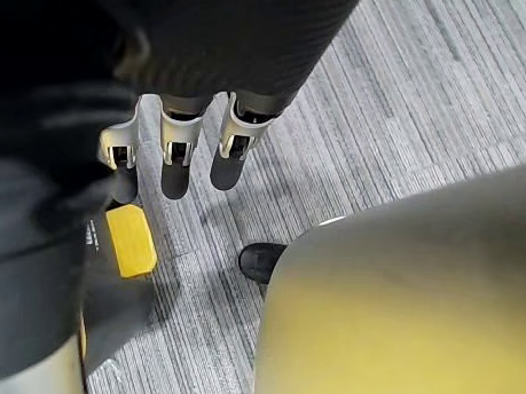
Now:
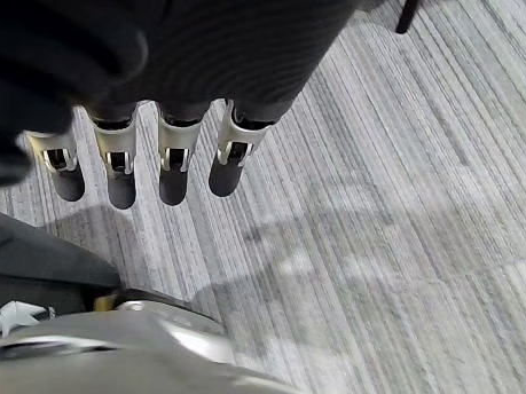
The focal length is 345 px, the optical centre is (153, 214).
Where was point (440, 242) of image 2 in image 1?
[435, 130]
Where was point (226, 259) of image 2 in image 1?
hidden
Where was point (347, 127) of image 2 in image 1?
[353, 28]
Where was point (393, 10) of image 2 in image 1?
out of view
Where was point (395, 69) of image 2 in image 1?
out of view
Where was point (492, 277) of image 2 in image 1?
[477, 158]
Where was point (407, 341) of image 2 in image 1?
hidden
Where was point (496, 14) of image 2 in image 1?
out of view
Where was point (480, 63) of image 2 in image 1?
out of view
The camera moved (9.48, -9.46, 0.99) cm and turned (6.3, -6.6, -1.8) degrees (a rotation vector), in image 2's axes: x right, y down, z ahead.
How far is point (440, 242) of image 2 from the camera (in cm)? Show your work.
In image 1: (435, 130)
Lens distortion: small
With the camera's turn undone = (435, 130) rotated by (-6.3, 6.6, 1.8) degrees = (504, 173)
Shift in y = 173 - 242 = -69 px
Pixels from centre = 173 - 214 = -41 px
Depth = (focal length * move down - pixels from centre * move ahead) / shift = (345 * (-9.46) - (-41) * 0.99) / (-69) = (-3263.7 - (-40.59)) / (-69) = -3223.11 / (-69) = 46.7 cm
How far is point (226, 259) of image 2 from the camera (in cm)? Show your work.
In image 1: hidden, so can't triangulate
Estimated depth ≈ 55.7 cm
